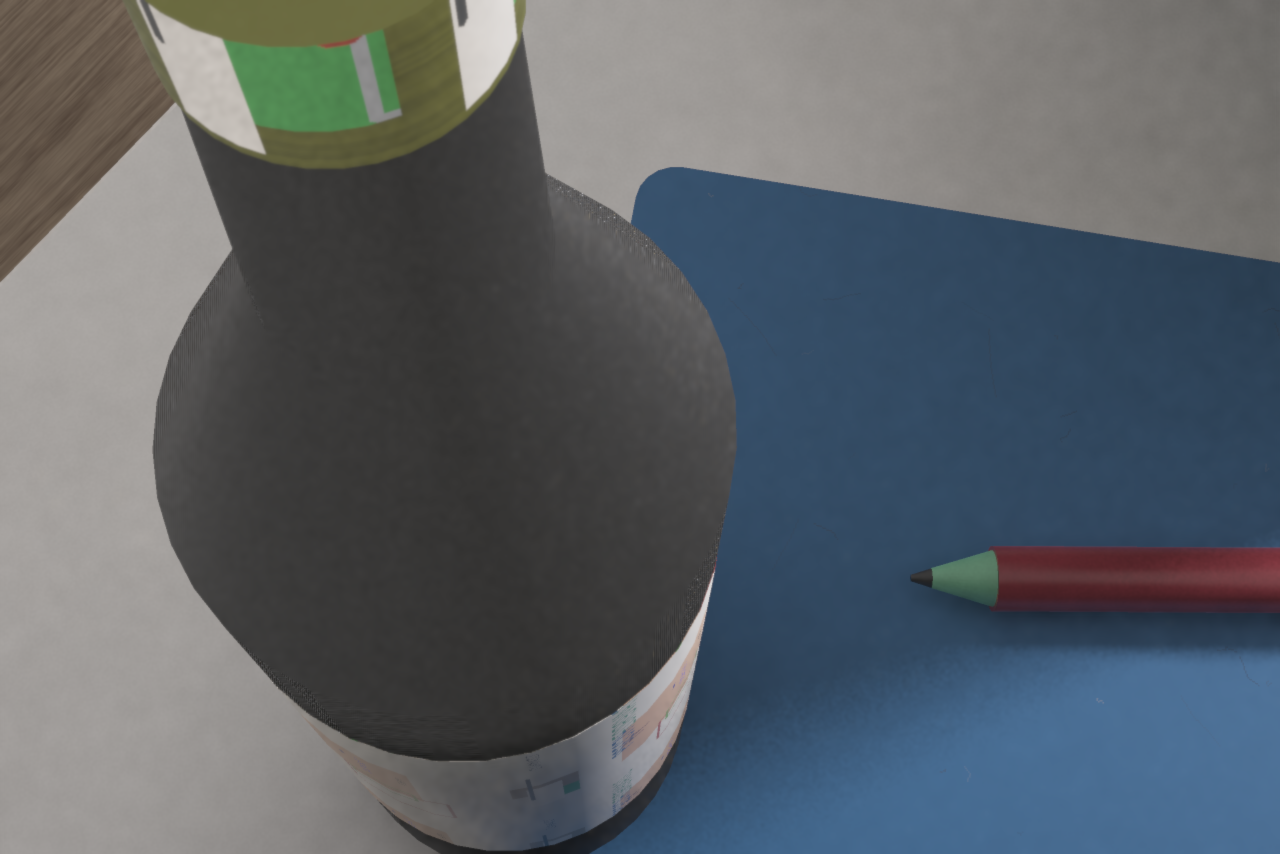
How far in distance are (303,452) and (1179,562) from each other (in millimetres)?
270

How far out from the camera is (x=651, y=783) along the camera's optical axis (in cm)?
36.9

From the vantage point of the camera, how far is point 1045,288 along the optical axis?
44.3cm

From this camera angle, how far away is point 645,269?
0.214m

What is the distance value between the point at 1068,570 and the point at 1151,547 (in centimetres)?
2.2

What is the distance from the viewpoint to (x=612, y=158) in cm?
45.4

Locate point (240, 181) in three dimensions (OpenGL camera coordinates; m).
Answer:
(-0.032, 0.020, -0.142)

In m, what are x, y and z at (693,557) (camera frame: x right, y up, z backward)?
(0.007, -0.016, -0.223)

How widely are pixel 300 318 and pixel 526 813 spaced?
16.4cm

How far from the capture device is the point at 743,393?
433 millimetres

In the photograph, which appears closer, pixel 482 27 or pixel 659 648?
pixel 482 27

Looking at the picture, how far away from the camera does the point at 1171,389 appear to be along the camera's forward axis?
43.4 cm

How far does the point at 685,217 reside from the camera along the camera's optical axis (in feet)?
1.471

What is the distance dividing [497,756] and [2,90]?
1.056 metres

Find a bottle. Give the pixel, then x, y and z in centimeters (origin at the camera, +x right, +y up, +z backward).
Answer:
(437, 420), at (-2.1, 0.1, -18.0)

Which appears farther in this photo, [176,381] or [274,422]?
[176,381]

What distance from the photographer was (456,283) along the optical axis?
158mm

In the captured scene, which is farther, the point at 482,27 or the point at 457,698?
the point at 457,698
